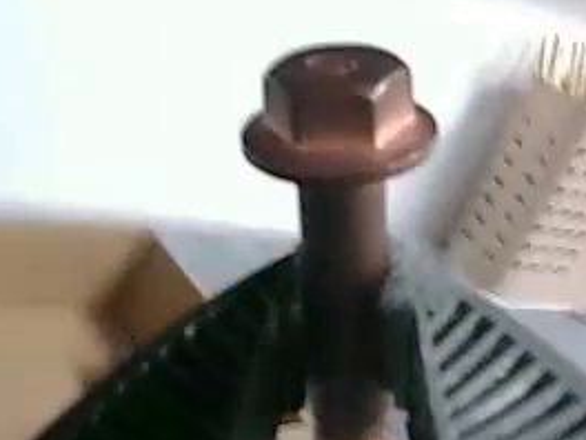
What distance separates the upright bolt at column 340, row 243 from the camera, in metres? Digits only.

0.117

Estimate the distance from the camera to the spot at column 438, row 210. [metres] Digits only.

0.734

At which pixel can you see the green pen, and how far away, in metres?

Not in this picture.

